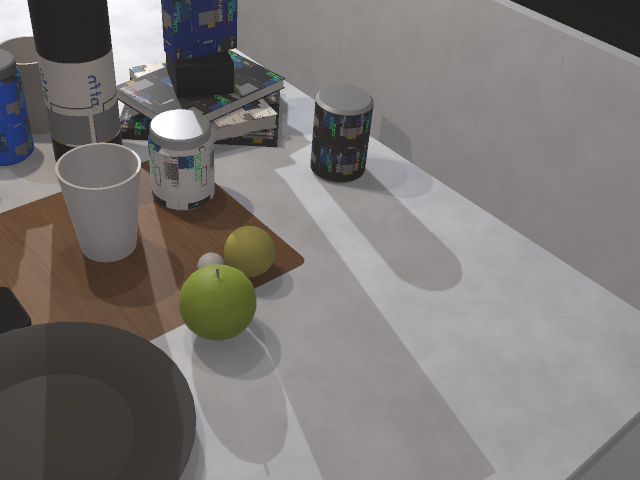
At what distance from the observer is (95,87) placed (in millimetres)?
925

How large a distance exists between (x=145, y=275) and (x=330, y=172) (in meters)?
0.28

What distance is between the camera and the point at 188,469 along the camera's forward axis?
0.67 m

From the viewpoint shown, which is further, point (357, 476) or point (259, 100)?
point (259, 100)

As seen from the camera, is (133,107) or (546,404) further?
(133,107)

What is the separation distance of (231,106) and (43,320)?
409 millimetres

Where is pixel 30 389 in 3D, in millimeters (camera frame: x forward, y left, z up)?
(718, 270, -139)

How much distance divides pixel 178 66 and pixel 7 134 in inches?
9.13

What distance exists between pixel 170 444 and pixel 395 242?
38.3cm

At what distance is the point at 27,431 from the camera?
0.68m

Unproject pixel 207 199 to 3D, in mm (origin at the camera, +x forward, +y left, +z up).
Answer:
(951, 139, 50)

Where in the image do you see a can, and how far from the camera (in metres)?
(341,133), 0.963 metres

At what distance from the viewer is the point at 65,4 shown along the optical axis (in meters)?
0.85

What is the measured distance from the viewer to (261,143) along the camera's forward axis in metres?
1.07

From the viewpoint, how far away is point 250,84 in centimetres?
109.1

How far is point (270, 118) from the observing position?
106.6cm

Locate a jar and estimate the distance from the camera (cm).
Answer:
(181,159), 89.3 cm

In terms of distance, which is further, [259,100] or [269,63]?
[269,63]

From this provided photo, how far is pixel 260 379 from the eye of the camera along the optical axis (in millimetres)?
752
